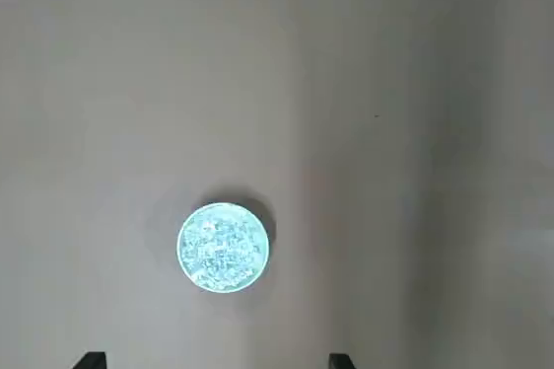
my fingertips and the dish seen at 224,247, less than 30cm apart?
nope
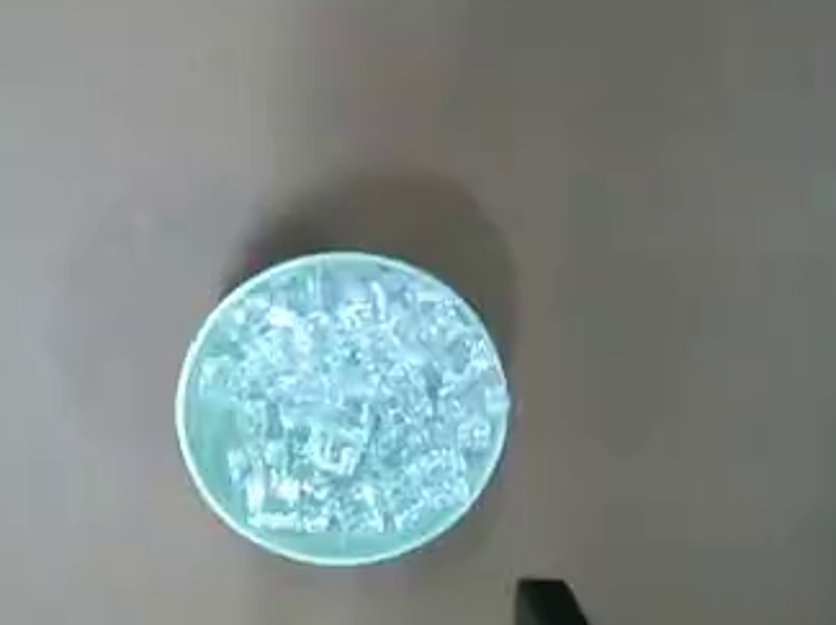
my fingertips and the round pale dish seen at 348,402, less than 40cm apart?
yep
